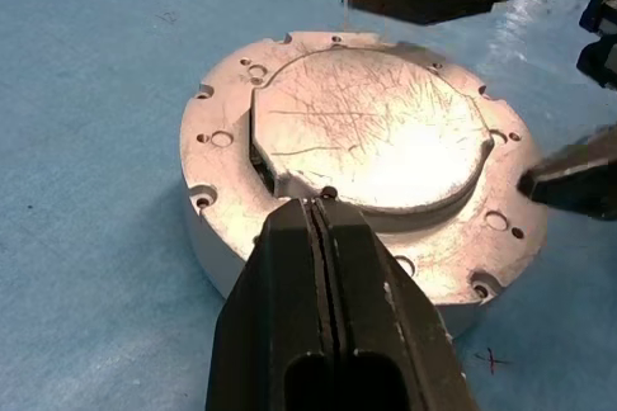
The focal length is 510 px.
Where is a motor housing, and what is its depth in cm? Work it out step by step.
Location: (366, 171)
Edges: (181, 144), (545, 206)
Size in pixels = √((545 - 181)² + (206 - 144)²) = 369 px
Real size ≈ 8.6 cm
Depth = focal length · real size / size in pixels = 510 · 8.6 / 369 = 11.9 cm
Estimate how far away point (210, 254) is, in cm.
11.0
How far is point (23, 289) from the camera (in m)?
0.118
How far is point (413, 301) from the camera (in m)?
0.069
